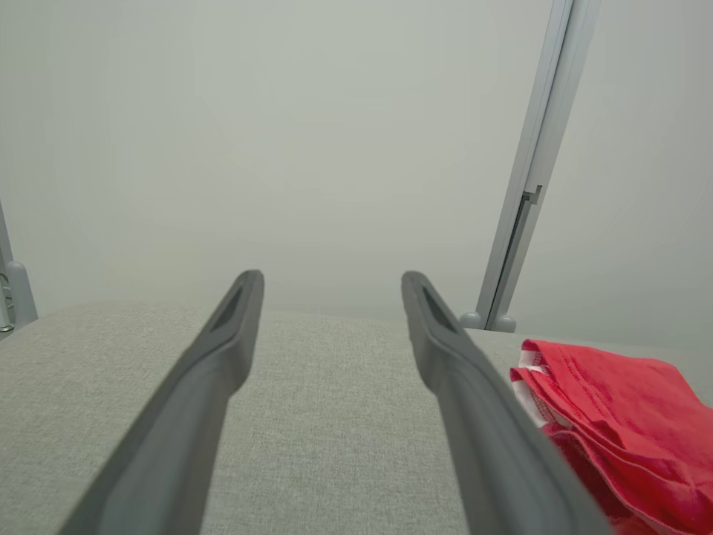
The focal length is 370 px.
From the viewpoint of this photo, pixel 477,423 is 65 mm away.
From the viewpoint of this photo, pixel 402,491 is 239 mm away.
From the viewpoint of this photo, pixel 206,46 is 585 mm away.
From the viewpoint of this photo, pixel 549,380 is 272 mm away.
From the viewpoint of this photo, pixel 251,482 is 235 mm away.
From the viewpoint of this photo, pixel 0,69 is 601 mm away.
